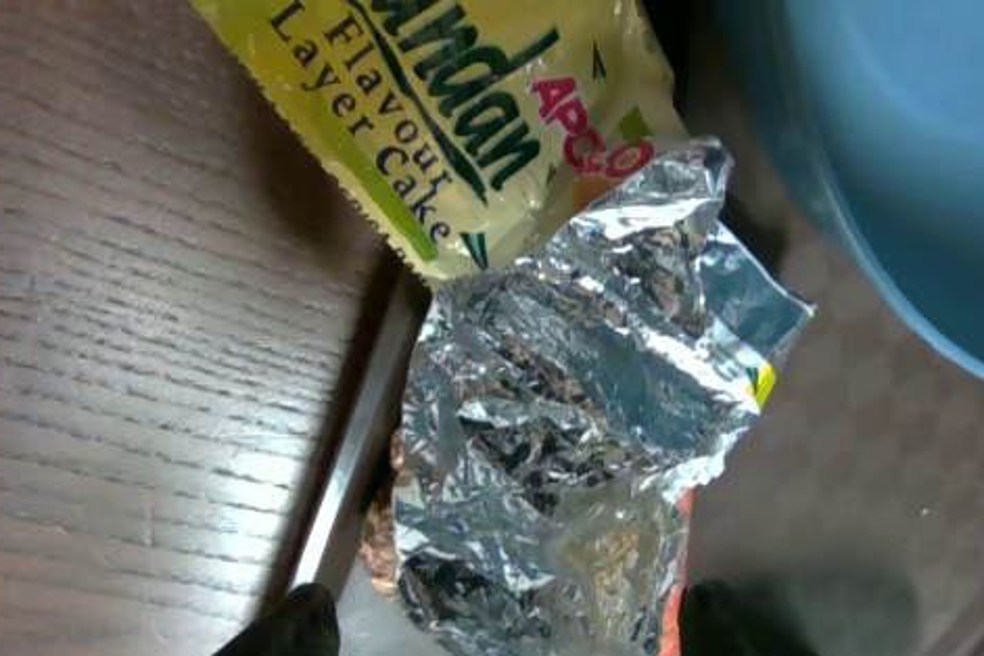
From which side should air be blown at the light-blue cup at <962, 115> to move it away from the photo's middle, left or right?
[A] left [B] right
A
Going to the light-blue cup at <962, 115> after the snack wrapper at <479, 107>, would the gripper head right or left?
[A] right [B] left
A
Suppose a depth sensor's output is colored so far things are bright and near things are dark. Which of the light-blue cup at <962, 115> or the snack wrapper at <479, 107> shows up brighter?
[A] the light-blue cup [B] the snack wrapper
A
